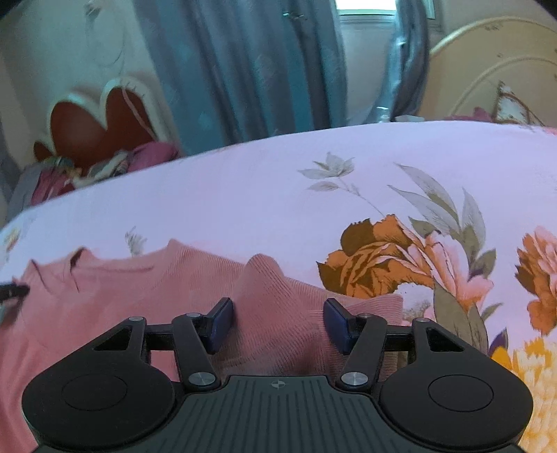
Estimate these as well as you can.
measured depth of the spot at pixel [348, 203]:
218 mm
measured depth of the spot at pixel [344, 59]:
783 mm
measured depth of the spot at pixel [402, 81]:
778 mm
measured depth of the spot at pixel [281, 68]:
881 mm
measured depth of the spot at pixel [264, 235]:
215 mm
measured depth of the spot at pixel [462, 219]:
178 mm
